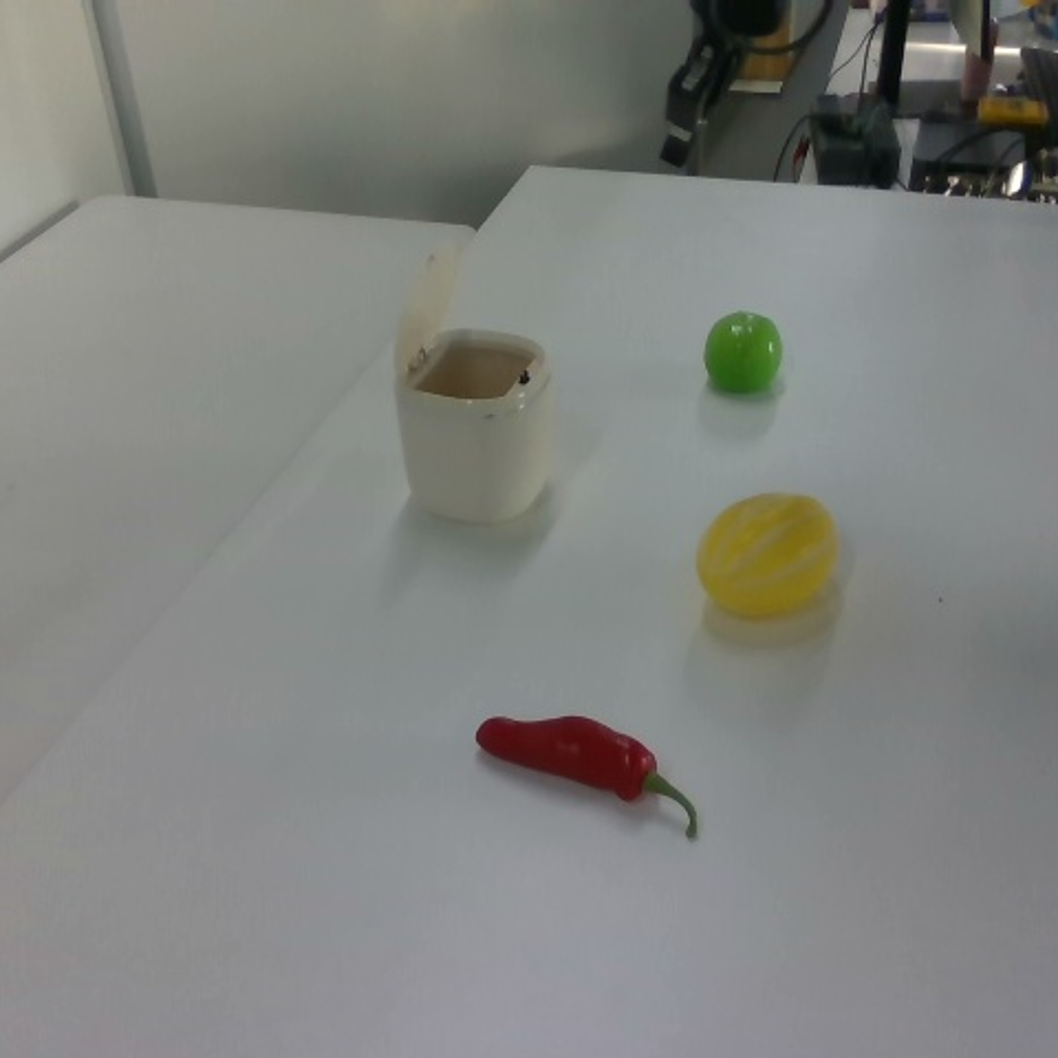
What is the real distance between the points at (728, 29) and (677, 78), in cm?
4.9
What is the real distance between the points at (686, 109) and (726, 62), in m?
0.045
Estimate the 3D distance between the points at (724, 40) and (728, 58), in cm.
2.6
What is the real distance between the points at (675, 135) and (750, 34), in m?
0.111
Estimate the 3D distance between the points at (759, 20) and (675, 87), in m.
0.074
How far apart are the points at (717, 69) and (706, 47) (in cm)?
2.0
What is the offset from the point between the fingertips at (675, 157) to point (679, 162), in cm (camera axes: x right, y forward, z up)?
0.2, -0.8, -0.6
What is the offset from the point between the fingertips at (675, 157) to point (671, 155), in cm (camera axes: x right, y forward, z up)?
-0.6, -1.4, -0.2
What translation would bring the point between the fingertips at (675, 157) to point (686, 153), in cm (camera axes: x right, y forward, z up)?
0.6, -1.5, -0.1
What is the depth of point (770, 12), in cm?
98.5
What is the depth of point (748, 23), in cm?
98.8
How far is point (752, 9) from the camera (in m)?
0.980
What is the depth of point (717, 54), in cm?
100.5
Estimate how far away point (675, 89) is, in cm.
101.3
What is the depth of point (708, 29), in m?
0.999
